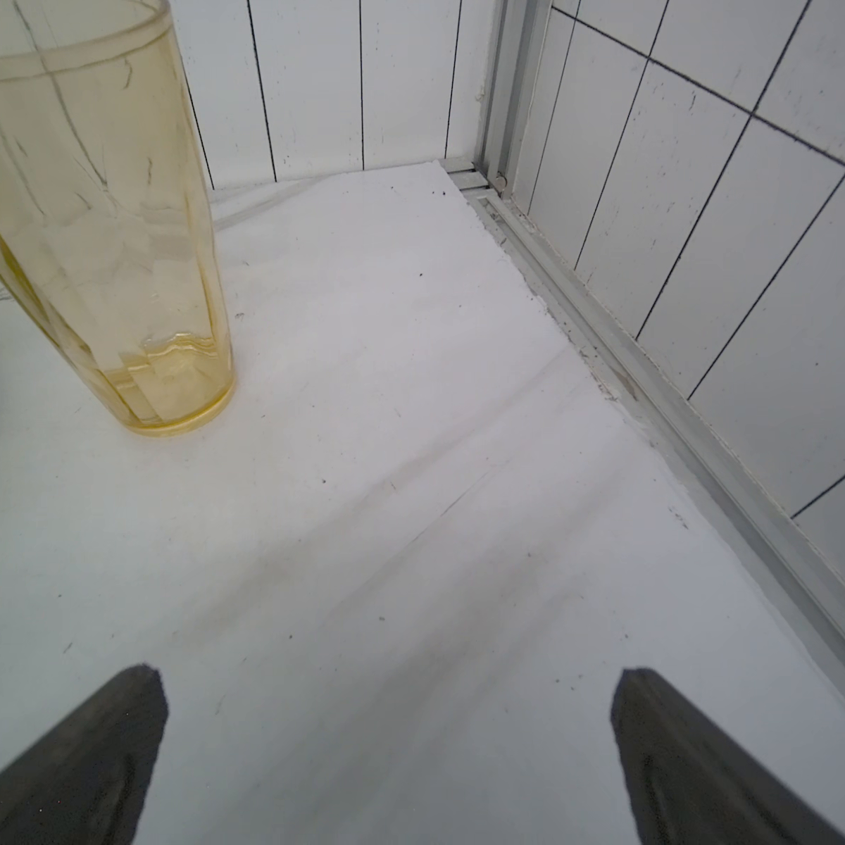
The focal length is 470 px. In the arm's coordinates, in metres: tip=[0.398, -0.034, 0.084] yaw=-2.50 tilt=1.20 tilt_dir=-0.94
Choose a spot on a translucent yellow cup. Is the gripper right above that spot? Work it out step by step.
Translucent yellow cup: at (29, 101)
Where the gripper would land: (393, 759)
Offset right in the picture ≈ -0.092 m
Offset up in the picture ≈ 0.106 m
Picture right, in the arm's axes = (cos(yaw), sin(yaw)) = (cos(-2.50), sin(-2.50)) = (-0.801, -0.598)
Picture up, in the arm's axes = (-sin(yaw), cos(yaw)) = (0.598, -0.801)
Move = offset right × picture right + offset up × picture up = -0.092 × (-0.801, -0.598) + 0.106 × (0.598, -0.801) = (0.137, -0.030) m
New position = tip + move = (0.398, -0.034) + (0.137, -0.030) = (0.535, -0.064) m
Length of the move = √(0.137² + (-0.030)²) = 0.140 m
Lined up (within 0.02 m)? 0.140 ≥ 0.02, so no
